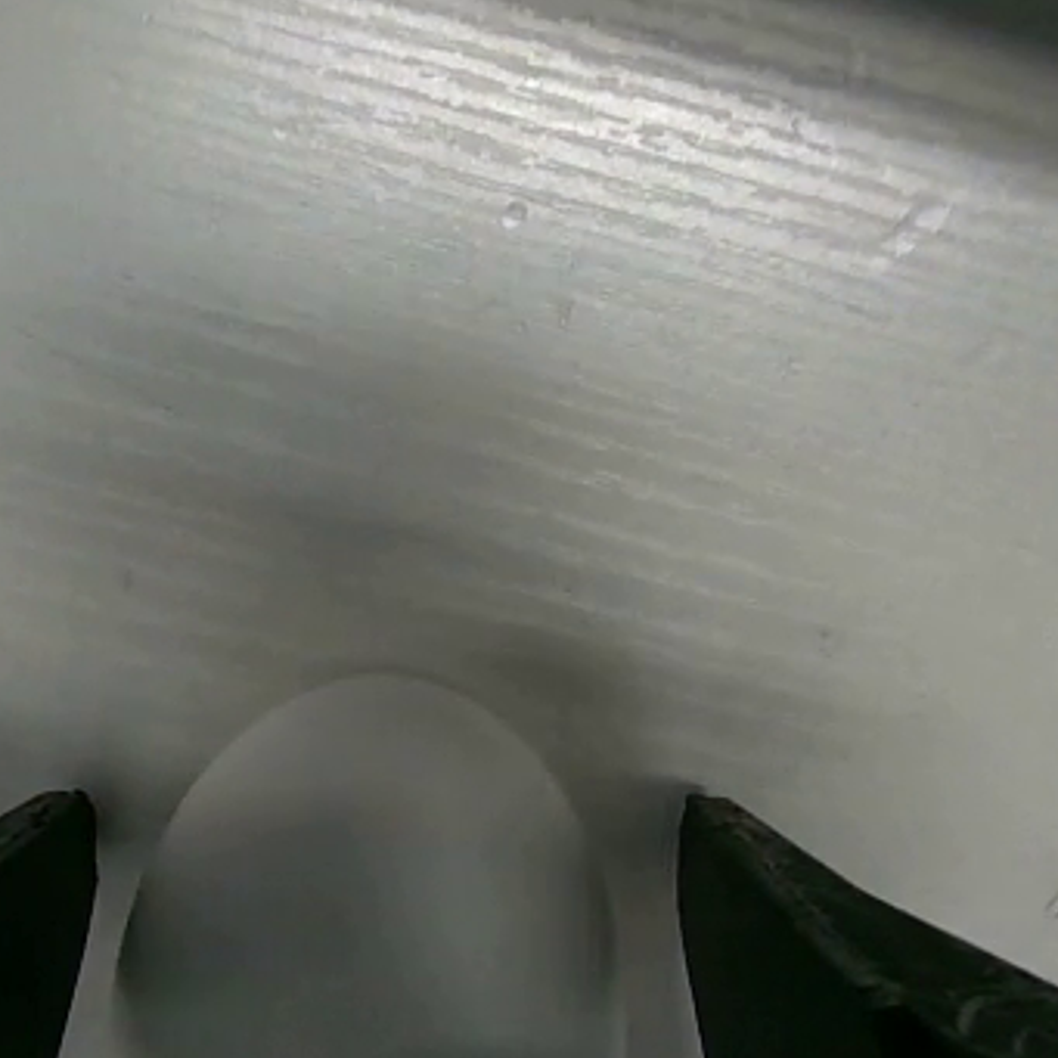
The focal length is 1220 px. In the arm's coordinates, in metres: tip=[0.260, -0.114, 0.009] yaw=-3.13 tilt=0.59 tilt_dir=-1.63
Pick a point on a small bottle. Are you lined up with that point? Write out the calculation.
Small bottle: pixel (370, 1003)
Where the gripper would land: (379, 821)
Error right in the image ≈ -0.001 m
Error up in the image ≈ -0.017 m
Image right, in the arm's axes = (cos(yaw), sin(yaw)) = (cos(-3.13), sin(-3.13)) = (-1.000, -0.012)
Image up, in the arm's axes = (-sin(yaw), cos(yaw)) = (0.012, -1.000)
Move = error right · image right + error up · image up = -0.001 · (-1.000, -0.012) + (-0.017) · (0.012, -1.000) = (0.001, 0.017) m
Target = tip + move = (0.260, -0.114) + (0.001, 0.017) = (0.261, -0.097) m
Length of the move = √(0.001² + 0.017²) = 0.017 m
Lined up (within 0.02 m)? 0.017 < 0.02, so yes
